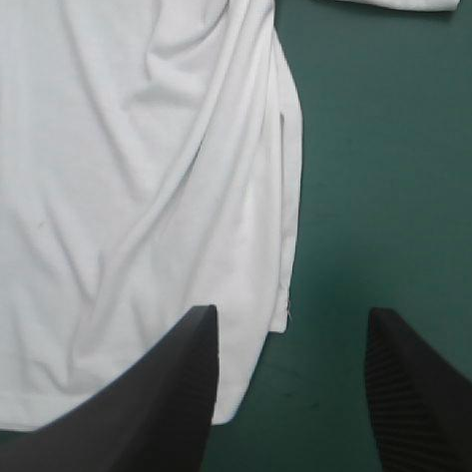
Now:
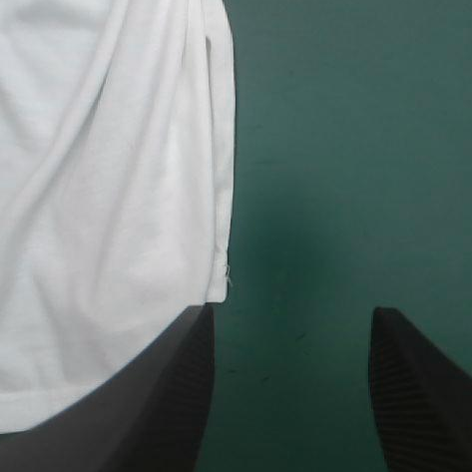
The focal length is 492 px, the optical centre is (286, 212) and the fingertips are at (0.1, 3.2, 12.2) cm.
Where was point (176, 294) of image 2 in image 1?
[245, 322]
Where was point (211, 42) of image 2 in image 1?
[284, 117]
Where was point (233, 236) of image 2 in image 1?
[294, 277]
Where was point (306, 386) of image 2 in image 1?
[351, 412]
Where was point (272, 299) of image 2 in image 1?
[326, 333]
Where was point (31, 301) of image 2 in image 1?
[128, 322]
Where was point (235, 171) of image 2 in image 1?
[299, 221]
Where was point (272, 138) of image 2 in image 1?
[332, 194]
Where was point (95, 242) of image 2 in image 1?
[183, 276]
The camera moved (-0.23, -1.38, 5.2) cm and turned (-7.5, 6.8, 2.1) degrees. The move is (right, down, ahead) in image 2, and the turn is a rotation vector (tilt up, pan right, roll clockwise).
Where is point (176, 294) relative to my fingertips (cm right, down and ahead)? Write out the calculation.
In image 1: (245, 322)
Lens distortion: small
Corrected for the turn = (245, 322) rotated by (7.5, -6.8, -2.1) degrees = (190, 260)
Parallax in y = 260 - 294 = -34 px
Pixels from centre = 260 - 212 = 48 px
Depth = (focal length * move down - pixels from centre * move ahead) / parallax = (492 * (-1.38) - 48 * 5.2) / (-34) = (-678.96 - 249.6) / (-34) = -928.56 / (-34) = 27.3 cm
Right of the camera = (x - centre x) * depth / focal length = (176 - 286) * 27.3 / 492 = -6.1 cm
Down from the camera = (y - centre y) * depth / focal length = (294 - 212) * 27.3 / 492 = 4.5 cm
Offset = (right, down, depth) - fingertips = (-6.1, 4.5, 27.3) - (0.1, 3.2, 12.2) = (-6.2, 1.3, 15.1) cm
Between the fingers? no
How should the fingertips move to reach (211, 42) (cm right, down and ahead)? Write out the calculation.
In image 1: (284, 117)
Lens distortion: small
Corrected for the turn = (284, 117) rotated by (7.5, -6.8, -2.1) degrees = (219, 48)
Parallax in x = 219 - 211 = 8 px, too small to triangulate
Depth by eye ~ 28.6 cm
Right of the camera = (x - centre x) * depth / focal length = (211 - 286) * 28.6 / 492 = -4.4 cm
Down from the camera = (y - centre y) * depth / focal length = (42 - 212) * 28.6 / 492 = -9.9 cm
Offset = (right, down, depth) - fingertips = (-4.4, -9.9, 28.6) - (0.1, 3.2, 12.2) = (-4.5, -13.1, 16.4) cm
Between the fingers? no
